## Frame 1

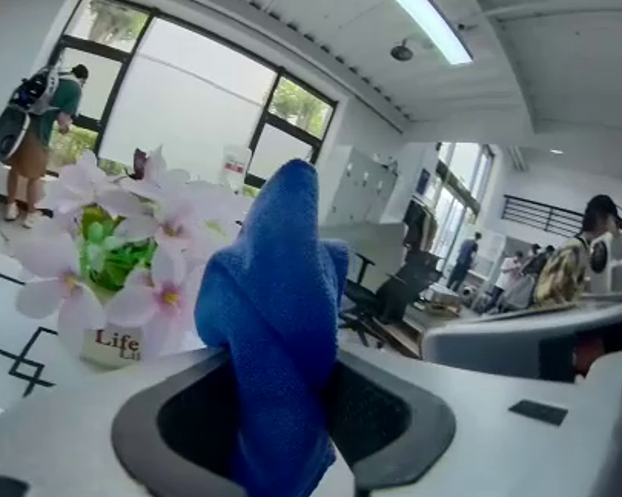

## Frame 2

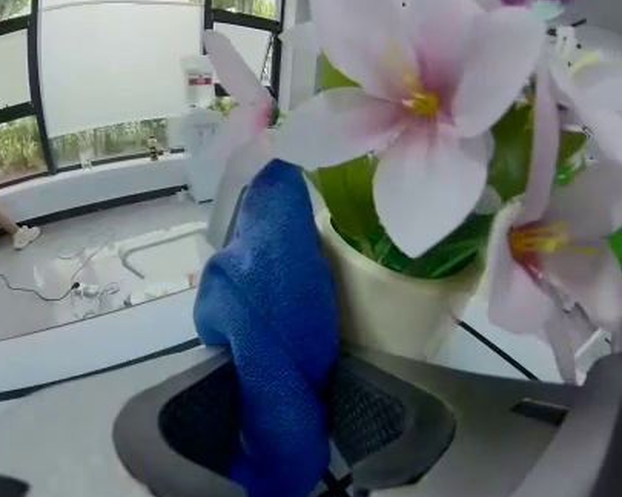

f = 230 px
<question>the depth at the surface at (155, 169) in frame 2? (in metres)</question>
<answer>approximately 1.87 m</answer>
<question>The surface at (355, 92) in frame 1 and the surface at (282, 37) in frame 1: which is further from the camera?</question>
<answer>the surface at (355, 92) in frame 1</answer>
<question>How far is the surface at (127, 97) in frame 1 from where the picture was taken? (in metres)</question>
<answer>approximately 1.74 m</answer>
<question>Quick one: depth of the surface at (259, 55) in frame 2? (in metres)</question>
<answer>approximately 2.17 m</answer>
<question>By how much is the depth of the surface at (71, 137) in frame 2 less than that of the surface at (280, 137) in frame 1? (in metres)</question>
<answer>1.46 m</answer>
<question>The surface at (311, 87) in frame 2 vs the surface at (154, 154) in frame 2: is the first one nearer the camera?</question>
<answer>no</answer>
